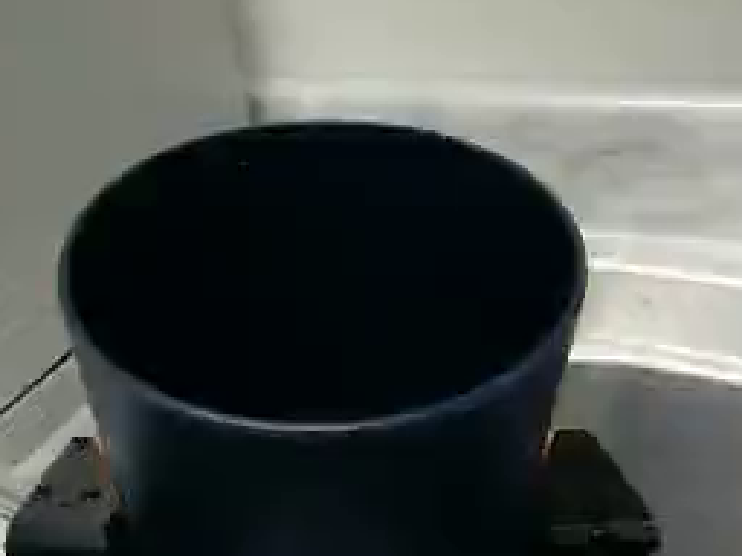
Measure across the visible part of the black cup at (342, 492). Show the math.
True size ~ 6.2 cm
Opposite edges: (137, 552), (543, 434)
Size in pixels = sqrt((543 - 137)**2 + (552 - 434)**2) = 423 px
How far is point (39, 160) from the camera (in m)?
0.370
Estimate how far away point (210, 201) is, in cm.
14.7
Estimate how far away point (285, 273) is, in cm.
16.1
